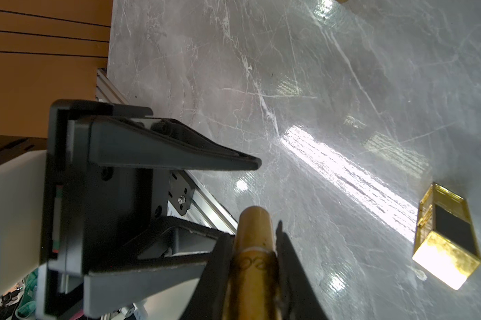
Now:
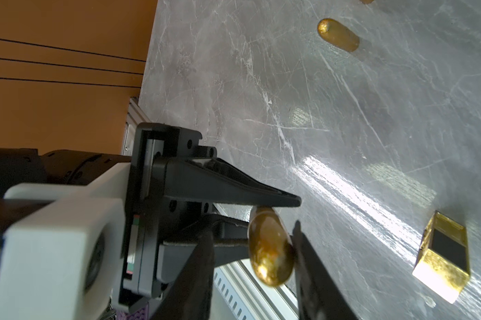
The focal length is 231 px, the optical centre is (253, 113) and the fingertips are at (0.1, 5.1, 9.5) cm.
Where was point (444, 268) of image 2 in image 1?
[451, 252]
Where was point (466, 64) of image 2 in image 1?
out of view
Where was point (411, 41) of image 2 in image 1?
out of view
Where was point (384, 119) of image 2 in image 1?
[380, 82]
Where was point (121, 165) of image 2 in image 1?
[31, 154]
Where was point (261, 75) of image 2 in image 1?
[239, 37]
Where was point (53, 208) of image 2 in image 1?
out of view
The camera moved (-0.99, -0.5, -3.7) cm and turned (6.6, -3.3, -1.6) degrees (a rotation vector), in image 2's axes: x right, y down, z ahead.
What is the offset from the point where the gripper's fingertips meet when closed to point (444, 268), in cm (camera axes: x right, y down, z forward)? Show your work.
Match in image 1: (451, 252)
Lens distortion: small
With the camera's turn undone = (451, 252) rotated by (-6.6, 3.3, 1.6) degrees = (489, 307)
Disparity in x = 489 − 444 = 45 px
Pixels from centre = 489 − 253 = 236 px
Depth = (focal length × move right − pixels from centre × move ahead) / disparity = (231 × (-0.99) − 236 × (-3.7)) / 45 = (-228.69 − (-873.2)) / 45 = 644.51 / 45 = 14.3 cm
Right of the camera ≈ 11.8 cm
Down from the camera ≈ 9.0 cm
Offset = (right, down, depth) − fingertips = (11.8, 9.0, 14.3) − (0.1, 5.1, 9.5) = (11.7, 3.9, 4.8) cm
Between the fingers? no
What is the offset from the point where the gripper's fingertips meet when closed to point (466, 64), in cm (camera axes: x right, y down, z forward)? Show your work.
Match in image 1: out of view, so can't triangulate
Depth by eye ≈ 19.4 cm
Right of the camera ≈ 17.9 cm
Down from the camera ≈ -3.8 cm
Offset = (right, down, depth) − fingertips = (17.9, -3.8, 19.4) − (0.1, 5.1, 9.5) = (17.8, -8.9, 9.9) cm
Between the fingers? no
